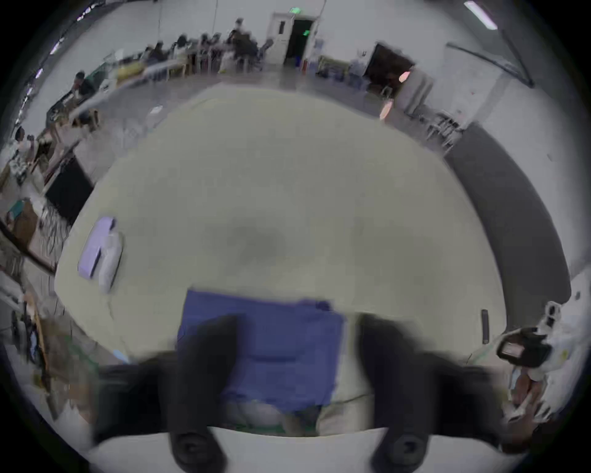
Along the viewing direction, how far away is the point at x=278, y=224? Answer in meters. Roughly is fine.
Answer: The depth is 0.40 meters.
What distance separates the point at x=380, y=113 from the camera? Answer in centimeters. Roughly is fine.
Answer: The point at x=380, y=113 sits about 326 centimeters away.
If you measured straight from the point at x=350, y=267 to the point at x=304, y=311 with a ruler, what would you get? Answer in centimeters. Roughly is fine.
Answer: Around 15 centimeters.
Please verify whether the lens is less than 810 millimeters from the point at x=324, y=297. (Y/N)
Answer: Y
